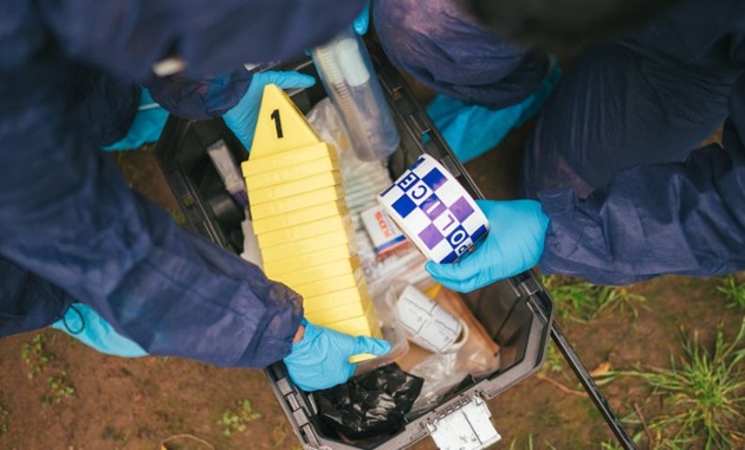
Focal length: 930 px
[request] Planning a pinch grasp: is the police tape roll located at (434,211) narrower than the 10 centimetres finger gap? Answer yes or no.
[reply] Yes.
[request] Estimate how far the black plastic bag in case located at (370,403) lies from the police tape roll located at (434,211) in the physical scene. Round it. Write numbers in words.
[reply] Twenty-six centimetres.
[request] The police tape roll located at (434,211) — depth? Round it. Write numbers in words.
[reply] One hundred six centimetres.
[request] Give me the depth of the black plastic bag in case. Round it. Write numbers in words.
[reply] One hundred fourteen centimetres.
